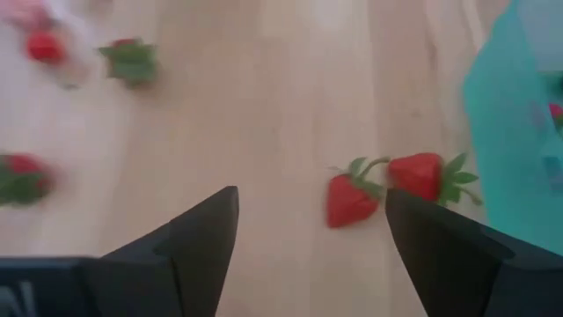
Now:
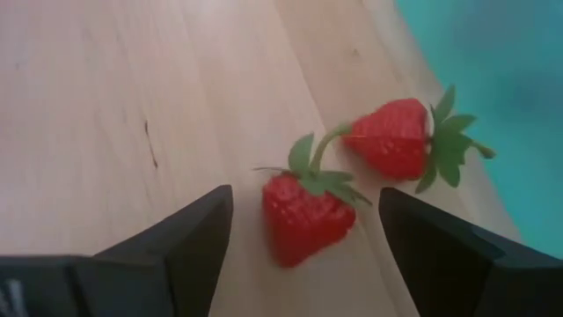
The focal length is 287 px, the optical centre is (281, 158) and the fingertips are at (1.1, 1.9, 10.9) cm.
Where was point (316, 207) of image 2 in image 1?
[354, 196]
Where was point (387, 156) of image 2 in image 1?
[408, 183]
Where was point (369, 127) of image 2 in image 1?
[401, 164]
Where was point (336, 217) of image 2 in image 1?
[363, 205]
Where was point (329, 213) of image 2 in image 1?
[360, 201]
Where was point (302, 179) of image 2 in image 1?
[351, 180]
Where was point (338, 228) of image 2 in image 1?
[364, 211]
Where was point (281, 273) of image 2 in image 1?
[326, 231]
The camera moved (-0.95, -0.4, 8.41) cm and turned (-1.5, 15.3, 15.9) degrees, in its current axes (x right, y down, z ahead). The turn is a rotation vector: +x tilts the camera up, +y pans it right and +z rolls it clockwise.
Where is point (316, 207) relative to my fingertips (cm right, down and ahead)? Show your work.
Match in image 1: (354, 196)
Lens distortion: small
Corrected for the turn = (354, 196) rotated by (1.5, -15.3, -15.9) degrees = (283, 177)
Parallax in x = 283 - 316 = -33 px
Pixels from centre = 283 - 281 = 2 px
Depth = (focal length * move right - pixels from centre * move ahead) / parallax = (287 * (-0.95) - 2 * 8.41) / (-33) = (-272.65 - 16.82) / (-33) = -289.47 / (-33) = 8.8 cm
Right of the camera = (x - centre x) * depth / focal length = (316 - 281) * 8.8 / 287 = 1.1 cm
Down from the camera = (y - centre y) * depth / focal length = (207 - 158) * 8.8 / 287 = 1.5 cm
From the fingertips = (right, down, depth) - fingertips = (1.1, 1.5, 8.8) - (1.1, 1.9, 10.9) = (0.0, -0.4, -2.1) cm
Is that point where the fingertips would close? maybe
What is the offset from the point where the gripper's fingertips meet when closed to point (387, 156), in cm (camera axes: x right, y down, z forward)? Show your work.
Match in image 1: (408, 183)
Lens distortion: small
Corrected for the turn = (408, 183) rotated by (1.5, -15.3, -15.9) degrees = (326, 151)
Parallax in x = 326 - 387 = -61 px
Pixels from centre = 326 - 281 = 45 px
Depth = (focal length * move right - pixels from centre * move ahead) / parallax = (287 * (-0.95) - 45 * 8.41) / (-61) = (-272.65 - 378.45) / (-61) = -651.1 / (-61) = 10.7 cm
Right of the camera = (x - centre x) * depth / focal length = (387 - 281) * 10.7 / 287 = 4.0 cm
Down from the camera = (y - centre y) * depth / focal length = (156 - 158) * 10.7 / 287 = -0.1 cm
From the fingertips = (right, down, depth) - fingertips = (4.0, -0.1, 10.7) - (1.1, 1.9, 10.9) = (2.9, -2.0, -0.2) cm
Is that point where the fingertips would close? no
